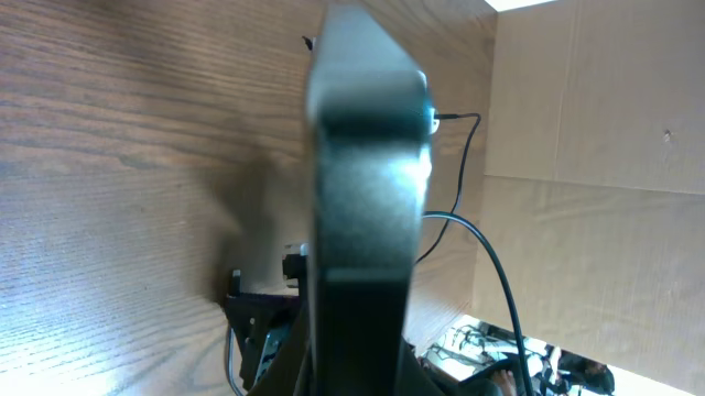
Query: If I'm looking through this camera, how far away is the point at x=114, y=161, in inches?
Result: Roughly 12 in from the viewpoint.
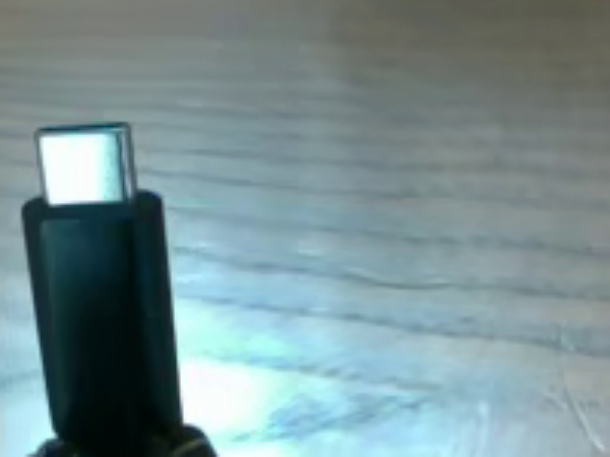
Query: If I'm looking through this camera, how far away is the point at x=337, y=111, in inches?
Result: Roughly 8 in from the viewpoint.
